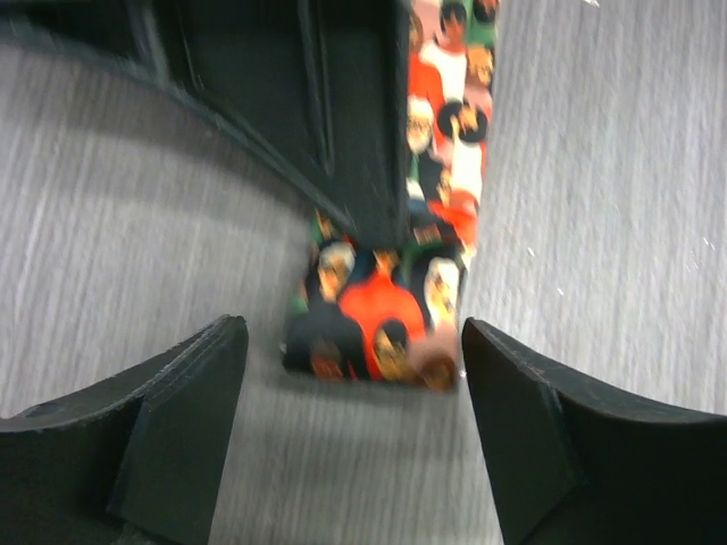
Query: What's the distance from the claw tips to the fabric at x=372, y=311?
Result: 1.3 centimetres.
